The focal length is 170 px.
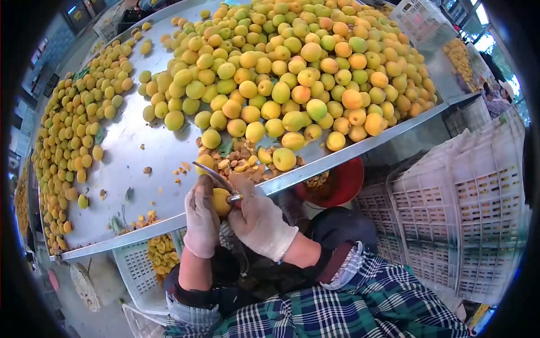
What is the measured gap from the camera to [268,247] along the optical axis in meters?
0.228

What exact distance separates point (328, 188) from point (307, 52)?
1.703 feet

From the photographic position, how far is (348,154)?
1.139 ft

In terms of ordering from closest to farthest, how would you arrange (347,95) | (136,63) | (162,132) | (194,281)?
(194,281) < (347,95) < (162,132) < (136,63)

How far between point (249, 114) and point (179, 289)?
368mm

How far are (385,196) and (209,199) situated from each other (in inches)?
24.57

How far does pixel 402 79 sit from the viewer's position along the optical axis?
1.124ft

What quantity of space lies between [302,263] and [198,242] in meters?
0.156

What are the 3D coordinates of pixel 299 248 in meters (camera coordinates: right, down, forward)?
(0.039, 0.123, 0.236)

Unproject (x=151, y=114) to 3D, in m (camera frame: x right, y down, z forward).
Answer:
(-0.327, -0.139, 0.367)

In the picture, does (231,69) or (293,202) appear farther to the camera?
(293,202)

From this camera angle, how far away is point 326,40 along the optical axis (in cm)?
33.8

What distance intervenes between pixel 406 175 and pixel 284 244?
484mm

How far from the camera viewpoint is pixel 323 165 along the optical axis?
336 mm

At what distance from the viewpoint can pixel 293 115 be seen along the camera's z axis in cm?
34.0

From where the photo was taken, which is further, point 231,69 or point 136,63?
point 136,63

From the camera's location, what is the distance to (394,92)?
1.118 ft

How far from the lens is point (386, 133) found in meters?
0.368

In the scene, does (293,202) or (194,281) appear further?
(293,202)

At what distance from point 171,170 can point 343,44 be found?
515 millimetres

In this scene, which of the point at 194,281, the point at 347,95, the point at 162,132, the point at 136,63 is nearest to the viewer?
the point at 194,281

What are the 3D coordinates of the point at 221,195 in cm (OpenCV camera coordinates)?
(-7.6, 4.3, 24.4)

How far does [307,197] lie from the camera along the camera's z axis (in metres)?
0.672
